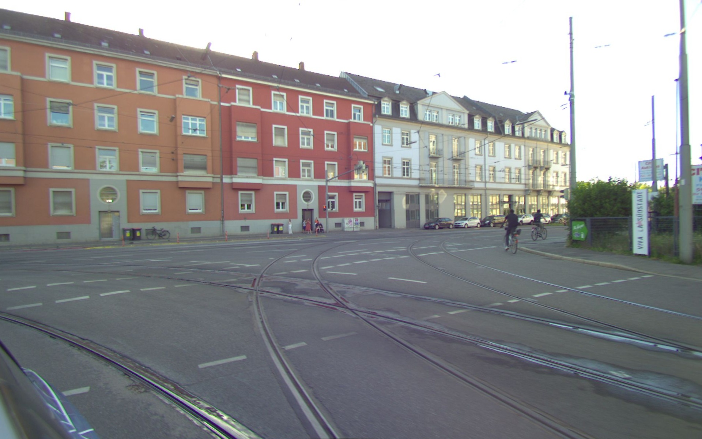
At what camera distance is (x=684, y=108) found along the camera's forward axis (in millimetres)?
10023

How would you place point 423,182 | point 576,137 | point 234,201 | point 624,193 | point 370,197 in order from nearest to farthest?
point 624,193 → point 576,137 → point 234,201 → point 370,197 → point 423,182

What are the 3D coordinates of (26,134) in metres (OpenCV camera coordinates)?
(-23.87, -6.07, 27.29)

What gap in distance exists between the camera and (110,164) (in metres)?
30.5

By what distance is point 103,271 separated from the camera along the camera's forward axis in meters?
11.2

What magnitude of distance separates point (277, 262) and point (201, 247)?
9.46 m

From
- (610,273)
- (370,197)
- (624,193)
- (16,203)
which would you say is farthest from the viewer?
(370,197)

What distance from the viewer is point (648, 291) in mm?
6351

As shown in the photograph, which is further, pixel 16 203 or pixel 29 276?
pixel 16 203

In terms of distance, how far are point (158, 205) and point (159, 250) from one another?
14.9 m

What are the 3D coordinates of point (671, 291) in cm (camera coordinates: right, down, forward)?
(567, 124, 635)

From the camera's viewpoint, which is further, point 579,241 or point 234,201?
point 234,201

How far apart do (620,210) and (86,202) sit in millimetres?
34764

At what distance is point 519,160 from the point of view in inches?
2326

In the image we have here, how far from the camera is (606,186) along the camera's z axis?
1445 centimetres

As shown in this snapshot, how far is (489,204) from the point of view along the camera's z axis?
54970mm

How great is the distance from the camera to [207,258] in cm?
1359

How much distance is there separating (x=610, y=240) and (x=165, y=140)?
32.6m

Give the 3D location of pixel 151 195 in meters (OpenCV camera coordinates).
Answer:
(-16.92, -1.93, 31.74)

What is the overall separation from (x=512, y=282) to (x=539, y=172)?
62523 millimetres

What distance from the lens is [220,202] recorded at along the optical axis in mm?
34547

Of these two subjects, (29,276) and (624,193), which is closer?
(29,276)

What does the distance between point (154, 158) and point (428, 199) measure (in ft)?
107
